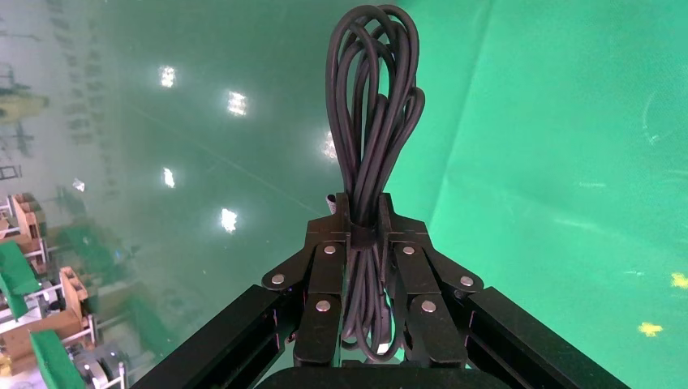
Which lies at the greater depth: the point at [55, 100] or the point at [474, 49]?
(A) the point at [474, 49] (B) the point at [55, 100]
(B) the point at [55, 100]
At what distance from the camera does the point at [294, 164] appear?
(A) 21.9 in (B) 45.7 in
(A) 21.9 in
Figure out the depth difference between the point at [638, 324] and the closer point at [315, 267]
(A) 8.7 in (B) 14.5 in
(A) 8.7 in
